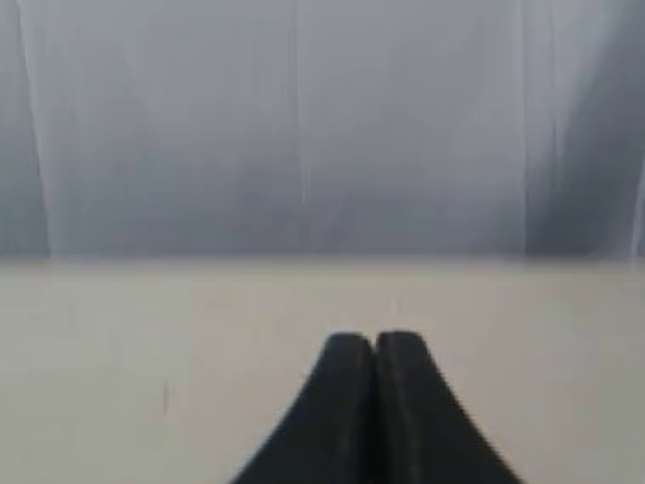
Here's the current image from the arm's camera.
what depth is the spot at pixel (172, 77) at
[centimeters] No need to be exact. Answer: Its depth is about 79 cm.
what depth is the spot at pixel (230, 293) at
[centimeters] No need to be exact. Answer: Its depth is about 70 cm.
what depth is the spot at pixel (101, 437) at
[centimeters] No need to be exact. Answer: Its depth is about 53 cm.
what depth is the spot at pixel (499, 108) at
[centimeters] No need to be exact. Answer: Its depth is about 80 cm.
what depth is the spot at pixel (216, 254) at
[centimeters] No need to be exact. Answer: Its depth is about 87 cm.
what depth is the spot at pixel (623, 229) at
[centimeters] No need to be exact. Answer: Its depth is about 85 cm.
